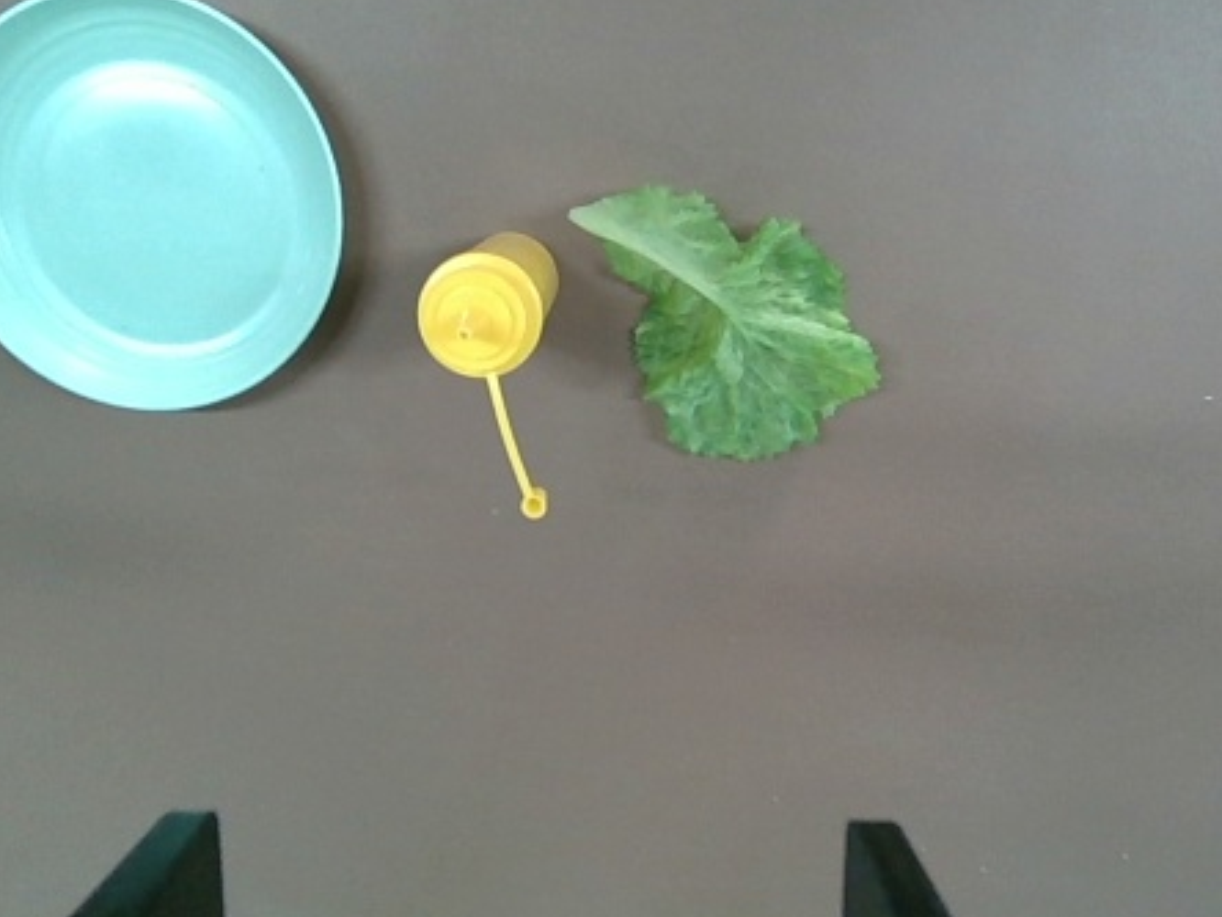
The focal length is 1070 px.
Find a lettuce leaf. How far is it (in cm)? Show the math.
Position in the image: (749, 348)
Edge pixels: (683, 193), (791, 446)
Size in the image = √((791 − 683)² + (446 − 193)²) = 275 px
Physical size ≈ 14.0 cm
Distance = focal length × physical size / size in the image = 1070 × 14.0 / 275 = 54.5 cm
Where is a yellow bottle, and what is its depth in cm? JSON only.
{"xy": [485, 298], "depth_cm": 39.2}
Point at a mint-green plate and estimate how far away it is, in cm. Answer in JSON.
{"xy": [130, 169], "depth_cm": 52.1}
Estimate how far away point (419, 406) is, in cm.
55.8
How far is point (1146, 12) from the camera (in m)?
0.501
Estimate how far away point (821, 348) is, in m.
0.530
